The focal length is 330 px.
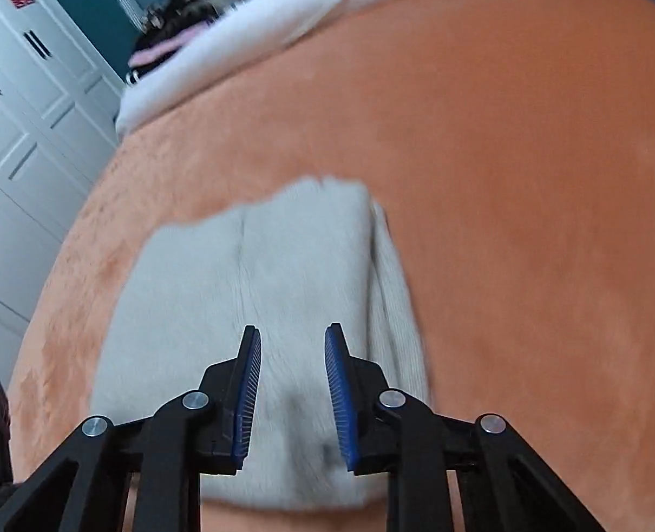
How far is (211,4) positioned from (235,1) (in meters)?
0.097

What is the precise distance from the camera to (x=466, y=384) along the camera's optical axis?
185 mm

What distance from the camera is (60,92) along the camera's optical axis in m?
1.153

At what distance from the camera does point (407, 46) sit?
18.98 inches

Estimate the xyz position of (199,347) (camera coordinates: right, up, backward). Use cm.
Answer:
(-8.3, -5.4, -20.4)

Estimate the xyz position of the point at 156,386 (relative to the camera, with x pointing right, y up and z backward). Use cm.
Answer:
(-11.2, -8.2, -19.3)

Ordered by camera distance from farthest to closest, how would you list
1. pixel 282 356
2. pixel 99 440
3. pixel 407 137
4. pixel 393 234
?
pixel 407 137, pixel 393 234, pixel 282 356, pixel 99 440

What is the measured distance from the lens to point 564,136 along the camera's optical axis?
0.252m

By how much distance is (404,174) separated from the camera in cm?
30.8

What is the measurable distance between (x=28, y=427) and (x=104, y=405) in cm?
31.1

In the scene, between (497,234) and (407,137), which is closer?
(497,234)

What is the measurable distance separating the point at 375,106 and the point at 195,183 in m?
0.288

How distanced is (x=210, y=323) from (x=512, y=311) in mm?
202

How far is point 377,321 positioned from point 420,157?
0.649 ft

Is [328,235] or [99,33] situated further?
[99,33]

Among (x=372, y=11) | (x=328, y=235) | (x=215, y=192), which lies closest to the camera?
(x=328, y=235)

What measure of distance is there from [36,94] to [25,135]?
265mm

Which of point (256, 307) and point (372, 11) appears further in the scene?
point (372, 11)

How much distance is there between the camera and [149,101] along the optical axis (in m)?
0.817

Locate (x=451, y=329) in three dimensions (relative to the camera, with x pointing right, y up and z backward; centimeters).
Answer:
(8.2, -4.2, -20.9)

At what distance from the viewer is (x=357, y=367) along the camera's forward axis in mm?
101

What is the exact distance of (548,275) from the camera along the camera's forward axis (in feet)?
0.651

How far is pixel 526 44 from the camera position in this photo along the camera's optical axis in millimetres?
367
